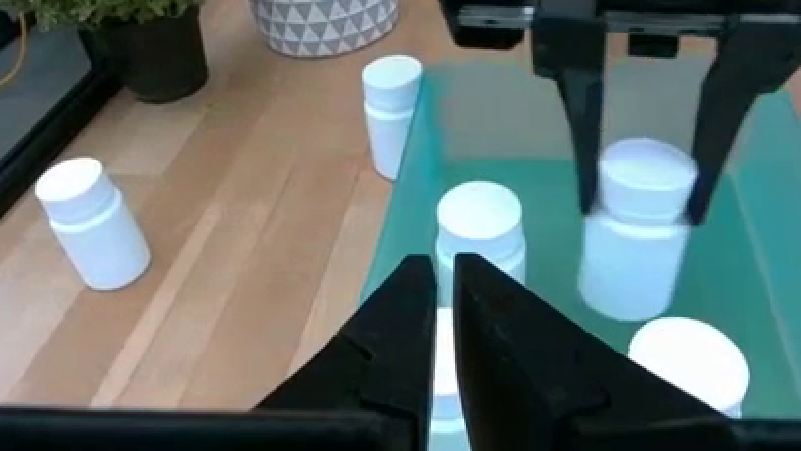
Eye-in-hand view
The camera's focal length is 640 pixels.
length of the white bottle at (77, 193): 7.8 centimetres.
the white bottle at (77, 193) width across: 4.0 centimetres.
